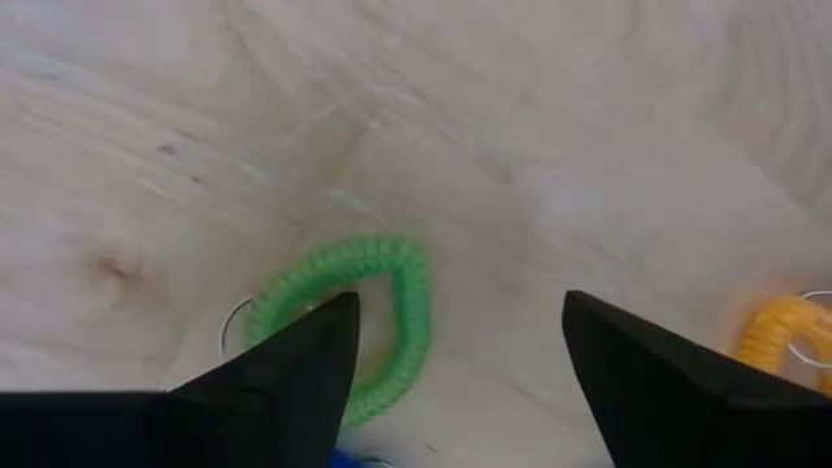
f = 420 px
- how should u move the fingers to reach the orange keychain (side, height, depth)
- 109mm to the right / 16mm down / 21mm forward
